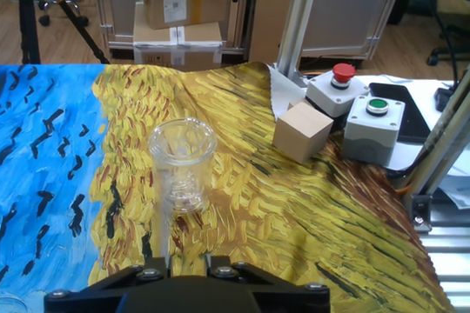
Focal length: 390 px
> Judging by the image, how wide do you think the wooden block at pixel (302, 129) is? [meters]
0.08 m
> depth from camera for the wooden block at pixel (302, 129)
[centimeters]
57 cm
